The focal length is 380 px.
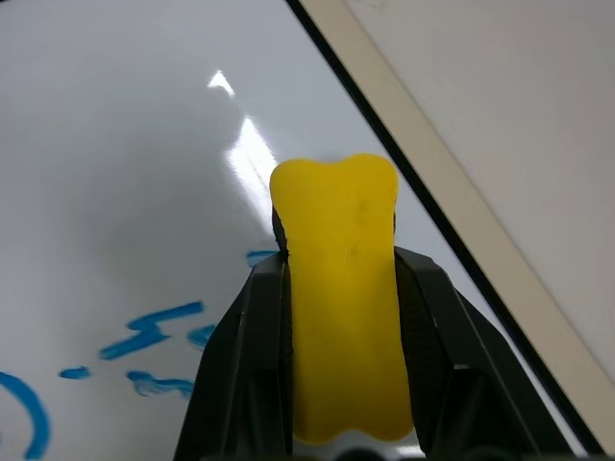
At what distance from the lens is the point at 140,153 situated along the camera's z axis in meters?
0.110

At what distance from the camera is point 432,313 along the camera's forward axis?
0.071 meters

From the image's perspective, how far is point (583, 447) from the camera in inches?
4.24

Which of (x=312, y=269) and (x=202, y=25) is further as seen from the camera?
(x=202, y=25)

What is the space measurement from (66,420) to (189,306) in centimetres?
4.1

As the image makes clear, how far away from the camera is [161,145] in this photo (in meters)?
0.111

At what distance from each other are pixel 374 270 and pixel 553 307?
0.230 ft

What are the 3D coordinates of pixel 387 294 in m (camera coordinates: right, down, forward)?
(0.019, 0.014, 0.085)

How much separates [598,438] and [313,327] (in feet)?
0.314

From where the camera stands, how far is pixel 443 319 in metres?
0.069

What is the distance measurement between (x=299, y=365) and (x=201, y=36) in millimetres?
103

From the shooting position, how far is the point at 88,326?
100 mm

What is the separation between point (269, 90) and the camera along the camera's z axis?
11.6 cm

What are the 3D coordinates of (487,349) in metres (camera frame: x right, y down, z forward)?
(0.032, 0.021, 0.065)

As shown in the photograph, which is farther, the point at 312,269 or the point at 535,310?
the point at 535,310

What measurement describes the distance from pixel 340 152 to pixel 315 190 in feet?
0.100

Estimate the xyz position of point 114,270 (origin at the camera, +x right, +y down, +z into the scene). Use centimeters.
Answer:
(-5.2, 1.1, 10.3)

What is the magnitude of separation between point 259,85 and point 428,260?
0.073 metres

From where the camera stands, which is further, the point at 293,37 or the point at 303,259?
the point at 293,37

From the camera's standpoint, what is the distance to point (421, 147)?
12.3 centimetres

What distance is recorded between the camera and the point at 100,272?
10.3 cm
